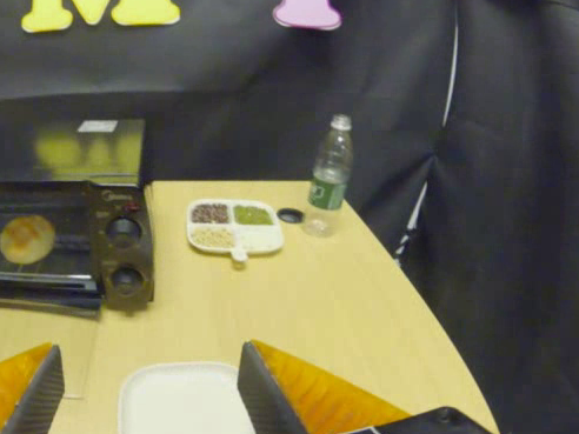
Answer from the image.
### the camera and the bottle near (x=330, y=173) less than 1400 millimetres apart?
Yes

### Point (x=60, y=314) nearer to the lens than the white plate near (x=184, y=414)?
No

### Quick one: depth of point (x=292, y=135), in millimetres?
910 millimetres

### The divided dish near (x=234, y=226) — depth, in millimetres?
628 millimetres

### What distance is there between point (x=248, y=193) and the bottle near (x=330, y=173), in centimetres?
21.0 centimetres

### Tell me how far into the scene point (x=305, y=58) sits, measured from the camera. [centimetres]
81.9 centimetres

